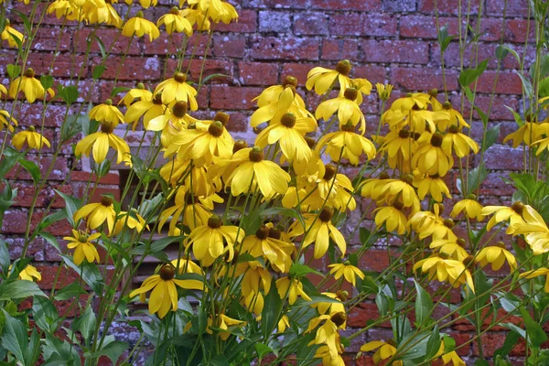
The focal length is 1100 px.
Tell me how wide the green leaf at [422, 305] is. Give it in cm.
3.2 centimeters
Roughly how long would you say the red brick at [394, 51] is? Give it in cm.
19.0 centimeters
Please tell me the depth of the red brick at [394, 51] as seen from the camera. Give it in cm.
311.6 centimeters
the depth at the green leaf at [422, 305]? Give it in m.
2.137 meters
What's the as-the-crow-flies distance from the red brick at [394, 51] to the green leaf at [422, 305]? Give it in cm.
115.4 centimeters
